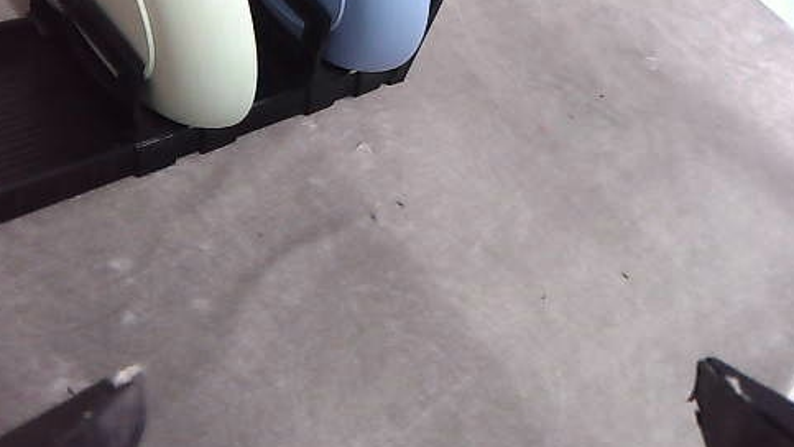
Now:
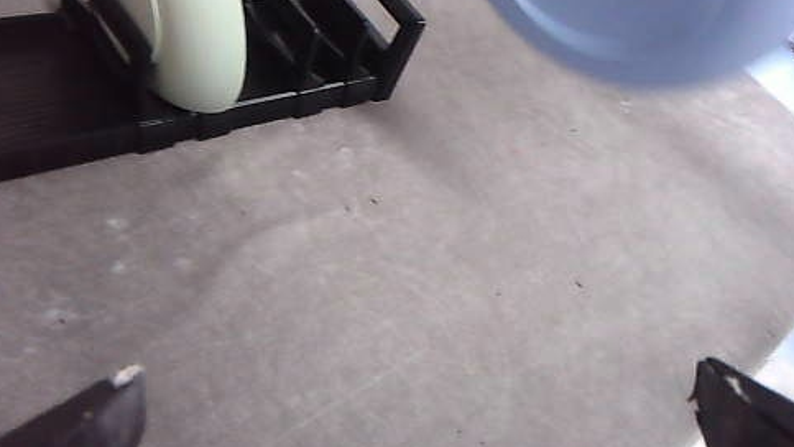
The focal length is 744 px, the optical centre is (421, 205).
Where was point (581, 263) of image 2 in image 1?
[624, 251]
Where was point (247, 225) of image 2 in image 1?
[265, 250]
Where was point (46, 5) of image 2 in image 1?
[13, 8]
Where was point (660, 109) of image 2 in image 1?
[687, 62]
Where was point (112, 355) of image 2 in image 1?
hidden
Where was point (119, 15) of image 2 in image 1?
[99, 25]
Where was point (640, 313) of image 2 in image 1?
[691, 300]
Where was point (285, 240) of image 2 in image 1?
[309, 263]
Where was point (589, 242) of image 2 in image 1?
[630, 225]
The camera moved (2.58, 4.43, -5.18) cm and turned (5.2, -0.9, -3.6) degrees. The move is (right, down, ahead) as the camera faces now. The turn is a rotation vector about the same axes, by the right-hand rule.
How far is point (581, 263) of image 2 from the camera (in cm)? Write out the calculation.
Same point in image 1: (624, 251)
Lens distortion: small
With the camera's turn undone = (624, 251) rotated by (-5.2, 0.9, 3.6) degrees = (633, 333)
Shift in y = 333 - 263 = 70 px
Pixels from centre = 333 - 205 = 128 px
Depth = (focal length * move down - pixels from centre * move ahead) / shift = (744 * 4.43 - 128 * (-5.18)) / 70 = (3295.92 - (-663.04)) / 70 = 3958.96 / 70 = 56.6 cm
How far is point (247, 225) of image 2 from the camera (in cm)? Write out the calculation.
Same point in image 1: (265, 250)
Lens distortion: small
With the camera's turn undone = (265, 250) rotated by (-5.2, 0.9, 3.6) degrees = (271, 308)
Shift in y = 308 - 225 = 83 px
Pixels from centre = 308 - 205 = 103 px
Depth = (focal length * move down - pixels from centre * move ahead) / shift = (744 * 4.43 - 103 * (-5.18)) / 83 = (3295.92 - (-533.54)) / 83 = 3829.46 / 83 = 46.1 cm
